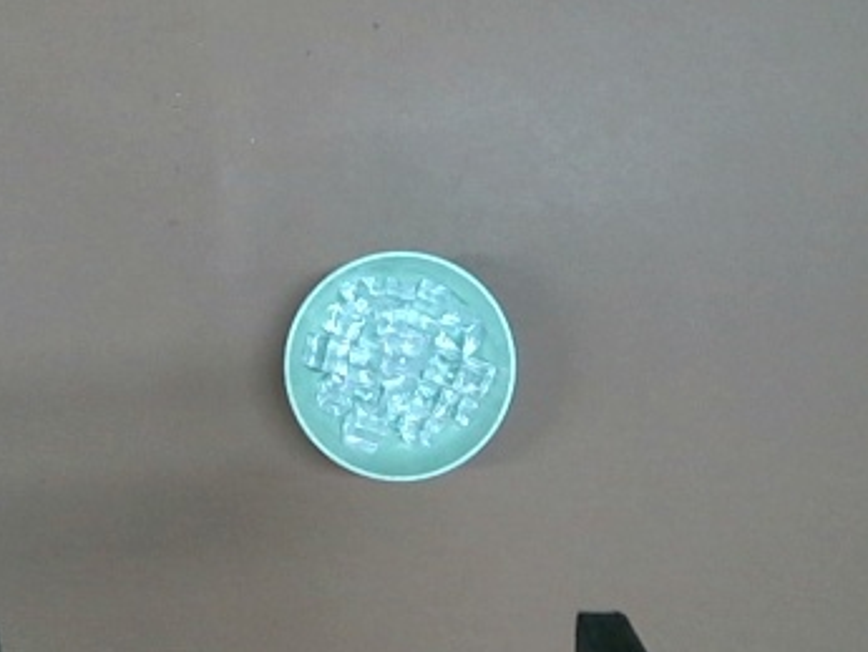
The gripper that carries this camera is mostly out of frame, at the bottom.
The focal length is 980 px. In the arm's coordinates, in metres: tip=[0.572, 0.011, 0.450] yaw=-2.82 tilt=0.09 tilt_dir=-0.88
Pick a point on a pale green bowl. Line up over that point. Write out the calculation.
Pale green bowl: at (401, 461)
Spot straight below the gripper: (353, 355)
Gap right in the image ~ 0.027 m
Gap up in the image ~ -0.064 m
Image right, in the arm's axes = (cos(yaw), sin(yaw)) = (cos(-2.82), sin(-2.82)) = (-0.949, -0.316)
Image up, in the arm's axes = (-sin(yaw), cos(yaw)) = (0.316, -0.949)
Move = gap right * image right + gap up * image up = 0.027 * (-0.949, -0.316) + (-0.064) * (0.316, -0.949) = (-0.046, 0.052) m
Target = tip + move = (0.572, 0.011) + (-0.046, 0.052) = (0.526, 0.063) m
Distance to move = sqrt((-0.046)**2 + 0.052**2) = 0.069 m
Lined up already (within 0.02 m)? 0.069 >= 0.02, so no
